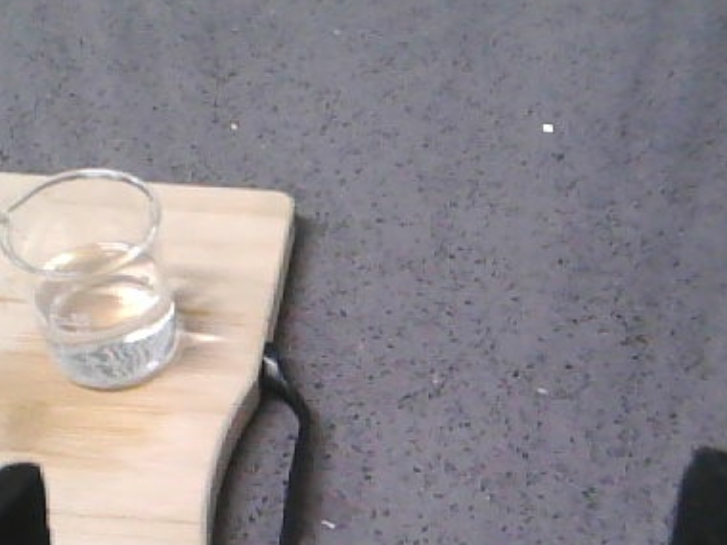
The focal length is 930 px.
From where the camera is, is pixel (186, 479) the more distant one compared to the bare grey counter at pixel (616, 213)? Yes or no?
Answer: No.
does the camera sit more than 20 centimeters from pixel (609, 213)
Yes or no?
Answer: Yes.
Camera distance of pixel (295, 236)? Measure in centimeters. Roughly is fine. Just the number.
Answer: 40
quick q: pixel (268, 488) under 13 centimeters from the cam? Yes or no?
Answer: No.
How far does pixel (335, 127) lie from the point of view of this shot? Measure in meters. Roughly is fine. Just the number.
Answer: 0.46
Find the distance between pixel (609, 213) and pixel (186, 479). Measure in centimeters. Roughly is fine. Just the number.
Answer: 22
